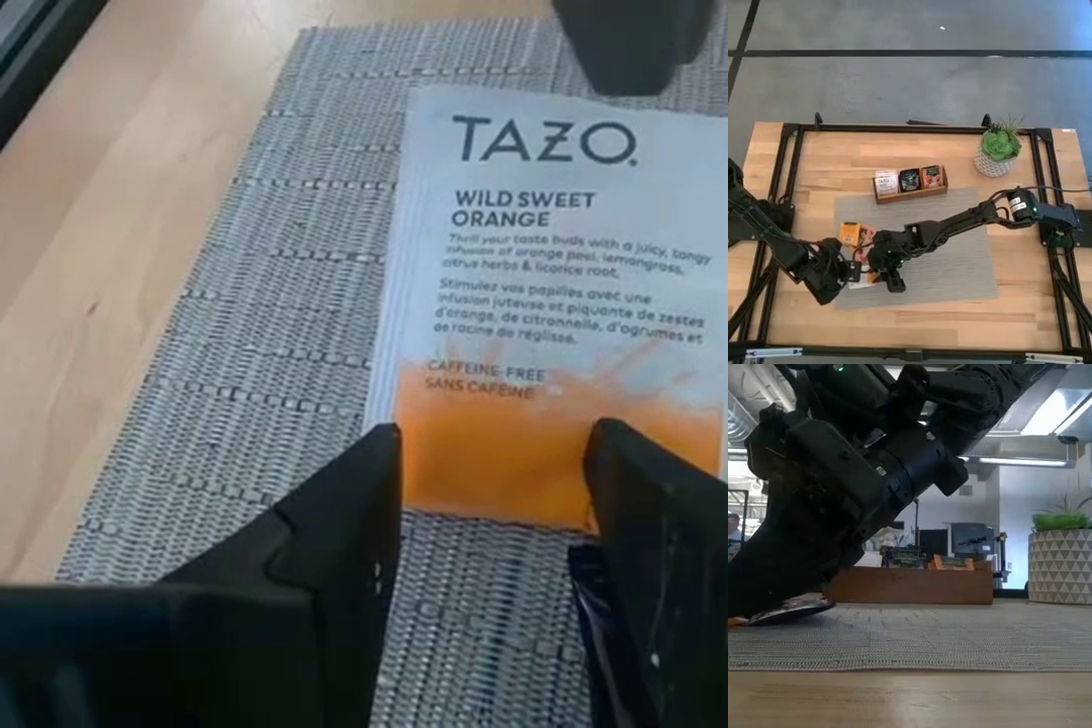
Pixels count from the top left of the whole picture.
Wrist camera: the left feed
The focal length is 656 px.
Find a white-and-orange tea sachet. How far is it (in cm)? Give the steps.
Pixel: (573, 263)
Edge pixels: (545, 527), (596, 101)
Size in the image = √((596 − 545)² + (527 − 101)²) = 429 px
Physical size ≈ 7.5 cm
Depth = focal length × physical size / size in the image = 656 × 7.5 / 429 = 11.5 cm
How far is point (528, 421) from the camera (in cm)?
10.3
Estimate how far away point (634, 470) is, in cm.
9.0
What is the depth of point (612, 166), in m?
0.112
